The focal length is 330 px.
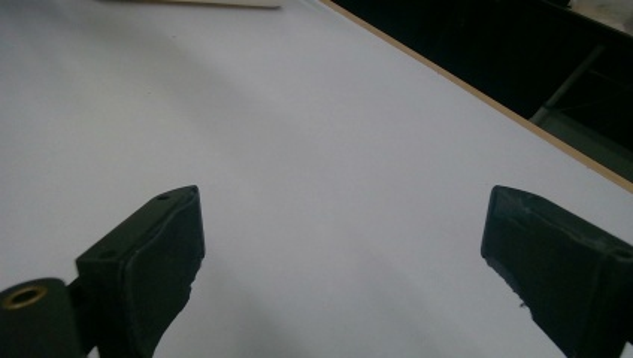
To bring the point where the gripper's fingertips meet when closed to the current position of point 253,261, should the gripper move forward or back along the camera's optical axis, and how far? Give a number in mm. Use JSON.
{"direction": "forward", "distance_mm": 38}

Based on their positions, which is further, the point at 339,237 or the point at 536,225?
the point at 339,237

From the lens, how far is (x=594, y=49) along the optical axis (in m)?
1.24

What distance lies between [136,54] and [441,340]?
0.28 metres

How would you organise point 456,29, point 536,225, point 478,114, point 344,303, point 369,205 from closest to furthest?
point 536,225, point 344,303, point 369,205, point 478,114, point 456,29

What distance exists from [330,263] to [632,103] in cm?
177.4

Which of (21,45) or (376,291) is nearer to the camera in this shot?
(376,291)

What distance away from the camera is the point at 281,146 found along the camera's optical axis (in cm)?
21.8

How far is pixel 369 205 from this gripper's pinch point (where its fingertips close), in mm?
93

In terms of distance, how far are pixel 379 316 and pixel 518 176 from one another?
0.21m

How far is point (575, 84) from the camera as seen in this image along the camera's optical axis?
1327 mm

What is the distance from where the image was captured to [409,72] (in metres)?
0.40

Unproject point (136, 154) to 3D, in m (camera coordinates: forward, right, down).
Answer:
(0.177, -0.098, -0.013)

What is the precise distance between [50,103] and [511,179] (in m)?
0.34

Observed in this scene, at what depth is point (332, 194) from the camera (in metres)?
0.20

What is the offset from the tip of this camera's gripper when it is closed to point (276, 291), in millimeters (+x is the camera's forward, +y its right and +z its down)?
(31, -26, 43)

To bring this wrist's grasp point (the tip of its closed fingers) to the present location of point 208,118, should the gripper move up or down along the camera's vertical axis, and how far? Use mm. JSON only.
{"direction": "up", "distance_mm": 47}

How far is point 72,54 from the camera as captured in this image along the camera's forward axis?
0.744ft

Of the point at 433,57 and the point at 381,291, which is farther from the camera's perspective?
the point at 433,57

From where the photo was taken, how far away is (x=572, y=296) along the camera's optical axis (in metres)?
0.07

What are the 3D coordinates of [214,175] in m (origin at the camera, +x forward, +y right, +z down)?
(0.183, -0.057, -0.002)

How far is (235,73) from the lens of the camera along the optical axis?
27.2 cm

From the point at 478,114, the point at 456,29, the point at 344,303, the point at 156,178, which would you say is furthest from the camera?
the point at 456,29

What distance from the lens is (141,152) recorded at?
0.18 m

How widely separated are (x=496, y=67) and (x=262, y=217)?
1672 millimetres

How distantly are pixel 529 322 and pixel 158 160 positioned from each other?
218mm

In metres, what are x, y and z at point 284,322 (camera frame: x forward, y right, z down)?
(0.135, -0.013, 0.060)
